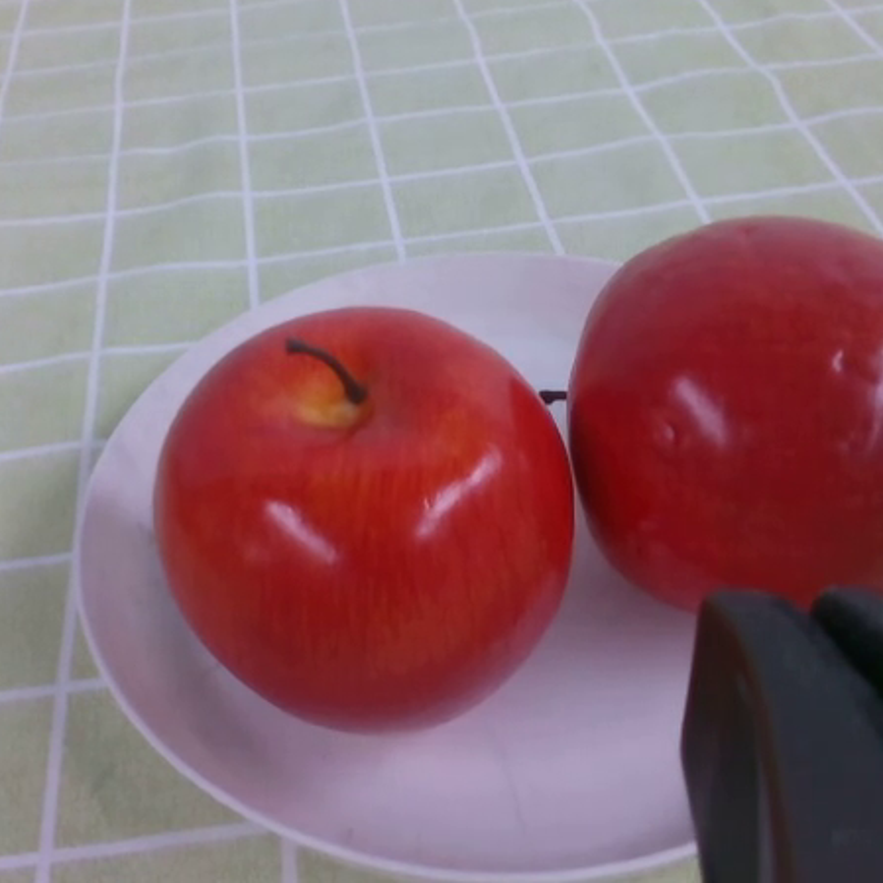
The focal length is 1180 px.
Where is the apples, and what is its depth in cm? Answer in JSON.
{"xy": [360, 510], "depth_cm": 19.9}
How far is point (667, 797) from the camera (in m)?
0.228
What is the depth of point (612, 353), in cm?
23.3
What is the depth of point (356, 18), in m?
0.510
